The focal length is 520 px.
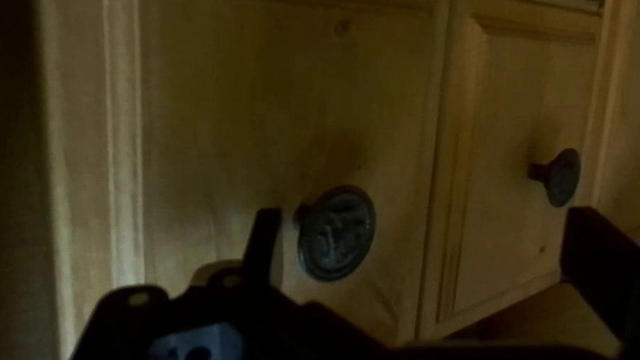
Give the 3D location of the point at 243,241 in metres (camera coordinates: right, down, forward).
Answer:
(-0.024, 0.019, 0.166)

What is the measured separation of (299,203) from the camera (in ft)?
0.580

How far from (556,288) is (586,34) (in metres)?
0.171

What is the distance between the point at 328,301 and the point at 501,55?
0.139 metres

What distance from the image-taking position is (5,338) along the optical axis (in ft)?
0.430

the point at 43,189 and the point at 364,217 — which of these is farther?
the point at 364,217

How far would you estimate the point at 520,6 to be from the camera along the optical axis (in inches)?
9.76

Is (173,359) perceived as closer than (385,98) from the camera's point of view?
Yes

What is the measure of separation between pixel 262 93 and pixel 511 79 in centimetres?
14.7

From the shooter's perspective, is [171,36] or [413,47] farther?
[413,47]

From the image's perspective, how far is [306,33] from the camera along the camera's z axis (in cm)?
16.3

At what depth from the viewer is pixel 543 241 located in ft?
1.037

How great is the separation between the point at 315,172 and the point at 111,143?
68 mm

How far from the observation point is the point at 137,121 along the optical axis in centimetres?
13.5

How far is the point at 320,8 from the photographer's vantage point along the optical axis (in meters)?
0.165

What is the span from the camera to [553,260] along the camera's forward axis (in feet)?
1.098

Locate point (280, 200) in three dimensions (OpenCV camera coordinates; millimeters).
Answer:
(-13, 7, 171)

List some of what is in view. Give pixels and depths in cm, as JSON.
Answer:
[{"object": "topmost drawer", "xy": [280, 104], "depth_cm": 16.2}]
